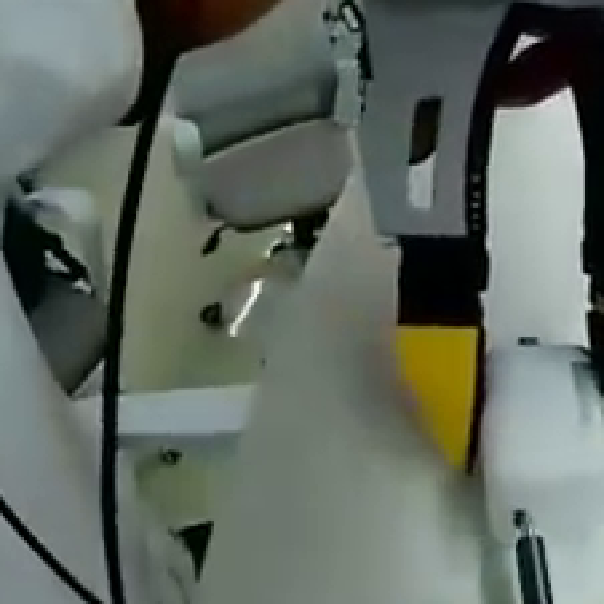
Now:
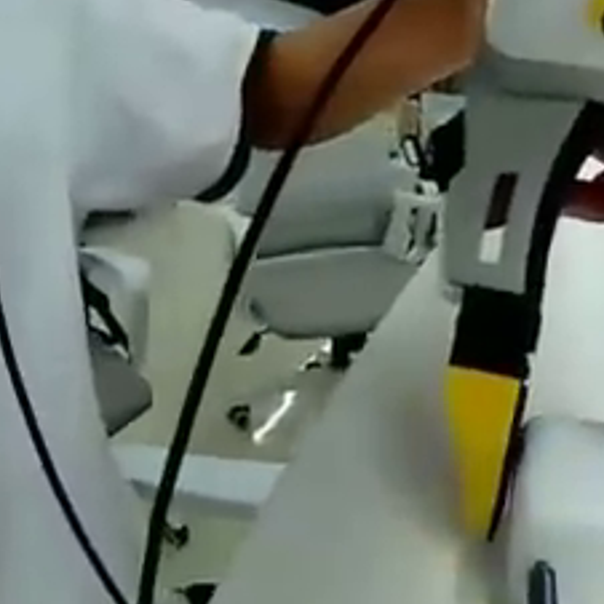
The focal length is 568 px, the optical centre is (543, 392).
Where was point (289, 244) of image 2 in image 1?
[237, 130]
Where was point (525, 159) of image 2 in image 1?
[446, 79]
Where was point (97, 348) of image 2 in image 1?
[54, 300]
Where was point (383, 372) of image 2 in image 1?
[327, 304]
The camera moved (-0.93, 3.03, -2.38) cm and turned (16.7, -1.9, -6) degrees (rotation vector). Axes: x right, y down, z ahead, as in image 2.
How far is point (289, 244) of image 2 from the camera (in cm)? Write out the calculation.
In image 1: (237, 130)
Lens distortion: too large to triangulate
Depth: about 135.2 cm
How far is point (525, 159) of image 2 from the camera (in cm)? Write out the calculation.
In image 1: (446, 79)
Lens distortion: too large to triangulate
Depth: about 14.8 cm
